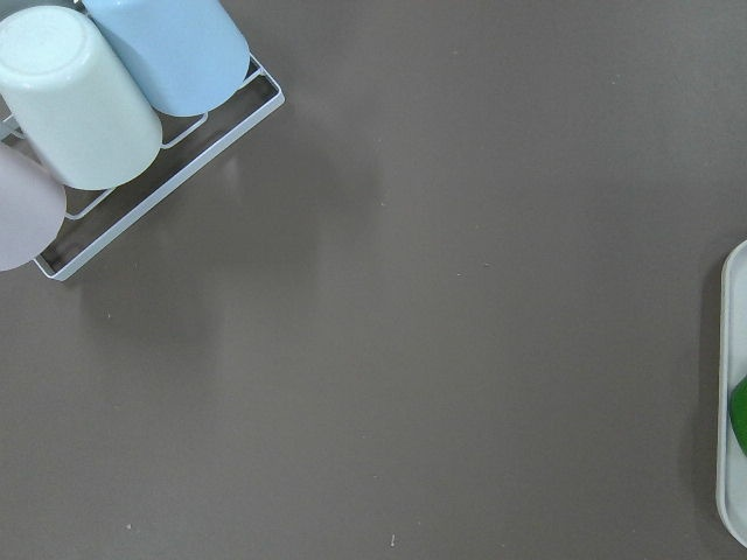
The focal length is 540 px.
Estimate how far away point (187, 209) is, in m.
0.42
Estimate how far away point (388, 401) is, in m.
0.39
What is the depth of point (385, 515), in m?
0.38
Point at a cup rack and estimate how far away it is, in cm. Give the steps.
Location: (176, 180)
Edge pixels: (33, 259), (265, 71)
Apparent size = sqrt((265 - 33)^2 + (259 - 71)^2) = 299 px
Actual size: about 23.0 cm
Depth = focal length * actual size / apparent size = 540 * 23.0 / 299 = 41.5 cm
